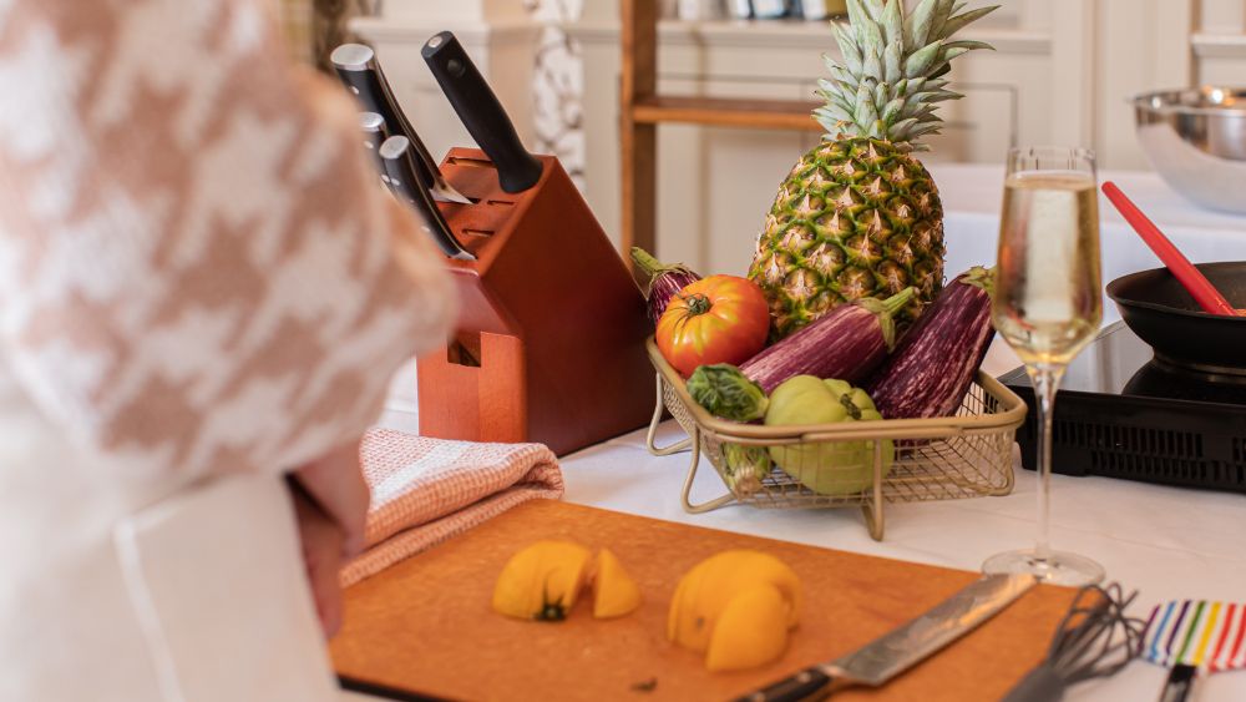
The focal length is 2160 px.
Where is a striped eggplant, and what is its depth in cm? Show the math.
Location: (832, 344)
Opposite edges: (749, 378), (916, 292)
Apparent size = sqrt((916 - 749)**2 + (378 - 292)**2) = 188 px
Actual size ~ 11.1 cm
Depth = focal length * actual size / apparent size = 2160 * 11.1 / 188 = 127.5 cm
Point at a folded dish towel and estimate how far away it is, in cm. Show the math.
Location: (441, 491)
Opposite edges: (369, 514), (553, 456)
Apparent size = sqrt((553 - 369)**2 + (514 - 456)**2) = 193 px
Actual size ~ 10.9 cm
Depth = focal length * actual size / apparent size = 2160 * 10.9 / 193 = 122.0 cm
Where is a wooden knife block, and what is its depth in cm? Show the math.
Location: (536, 321)
Opposite edges: (479, 151), (556, 453)
Apparent size = sqrt((556 - 479)**2 + (453 - 151)**2) = 312 px
Actual size ~ 19.8 cm
Depth = focal length * actual size / apparent size = 2160 * 19.8 / 312 = 137.1 cm
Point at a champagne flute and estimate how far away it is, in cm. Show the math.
Location: (1049, 312)
Opposite edges: (1046, 581), (1049, 147)
Apparent size = sqrt((1049 - 1046)**2 + (581 - 147)**2) = 434 px
Actual size ~ 22.4 cm
Depth = focal length * actual size / apparent size = 2160 * 22.4 / 434 = 111.5 cm
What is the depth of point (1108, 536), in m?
1.221
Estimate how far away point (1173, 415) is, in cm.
126.8
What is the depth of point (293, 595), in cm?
90.9
